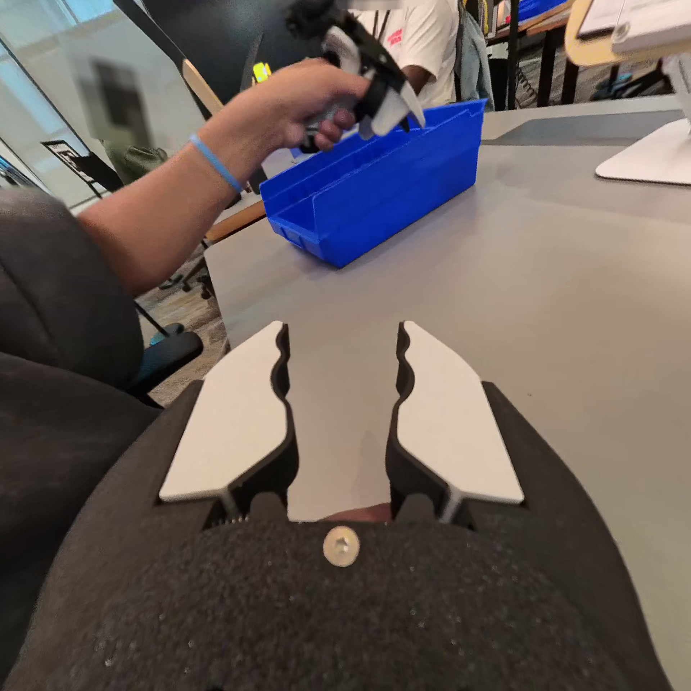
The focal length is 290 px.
pixel [622, 7] camera range: 267 mm.
pixel [178, 295] → pixel [144, 164] length: 1103 mm.
closest to lens, pixel [144, 164] or pixel [609, 337]: Pixel [609, 337].
distance pixel [627, 239] to pixel [622, 7]: 214 mm.
